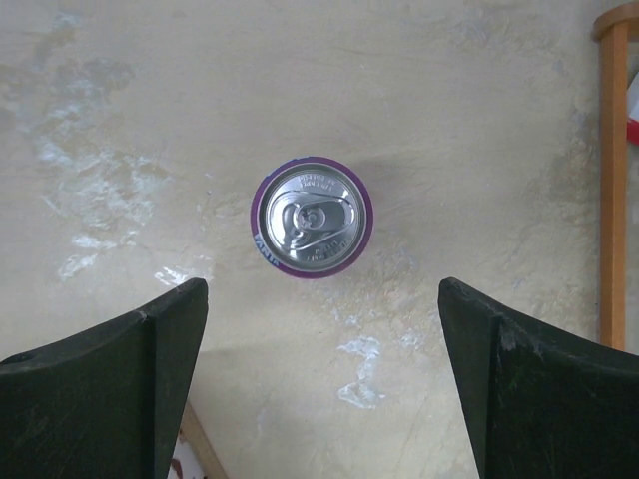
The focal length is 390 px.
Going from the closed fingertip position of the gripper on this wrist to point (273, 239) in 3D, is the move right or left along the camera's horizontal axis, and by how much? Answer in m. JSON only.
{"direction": "left", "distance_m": 0.025}

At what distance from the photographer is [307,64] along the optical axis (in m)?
0.30

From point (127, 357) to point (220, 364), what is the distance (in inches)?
9.25

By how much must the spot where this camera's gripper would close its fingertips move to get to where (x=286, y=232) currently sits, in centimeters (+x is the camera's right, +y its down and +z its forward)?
(-1.9, -2.2, 4.5)

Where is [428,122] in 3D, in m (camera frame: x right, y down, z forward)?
(0.081, -0.096, 0.307)

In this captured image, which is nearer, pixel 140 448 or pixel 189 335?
pixel 140 448

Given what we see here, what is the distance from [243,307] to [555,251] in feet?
0.84

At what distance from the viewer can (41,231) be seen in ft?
0.99

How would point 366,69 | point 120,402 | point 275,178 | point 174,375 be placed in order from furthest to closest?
point 366,69 > point 275,178 > point 174,375 > point 120,402

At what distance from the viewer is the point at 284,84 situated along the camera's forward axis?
302 millimetres

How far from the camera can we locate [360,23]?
0.30 metres

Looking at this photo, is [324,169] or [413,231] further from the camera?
[413,231]

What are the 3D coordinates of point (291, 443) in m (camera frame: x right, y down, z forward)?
(-0.028, 0.161, 0.315)

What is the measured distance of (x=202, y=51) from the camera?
0.30 m

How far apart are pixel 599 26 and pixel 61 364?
0.39m

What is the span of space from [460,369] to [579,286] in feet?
0.82

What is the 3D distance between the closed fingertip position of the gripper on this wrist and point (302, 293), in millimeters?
163

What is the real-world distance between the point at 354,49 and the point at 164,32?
0.15 meters

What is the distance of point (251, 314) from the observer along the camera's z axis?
0.31 meters

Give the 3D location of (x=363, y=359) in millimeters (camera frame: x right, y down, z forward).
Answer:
(30, 92, 314)

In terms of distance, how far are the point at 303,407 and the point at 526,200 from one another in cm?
24.5

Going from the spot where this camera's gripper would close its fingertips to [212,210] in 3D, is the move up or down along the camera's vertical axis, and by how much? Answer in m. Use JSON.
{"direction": "up", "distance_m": 0.043}

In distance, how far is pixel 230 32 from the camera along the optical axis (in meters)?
0.30

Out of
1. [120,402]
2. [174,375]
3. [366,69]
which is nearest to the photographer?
[120,402]

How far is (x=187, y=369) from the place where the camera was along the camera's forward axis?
0.13m

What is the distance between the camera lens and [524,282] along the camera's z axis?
315 millimetres

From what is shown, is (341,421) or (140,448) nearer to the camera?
(140,448)
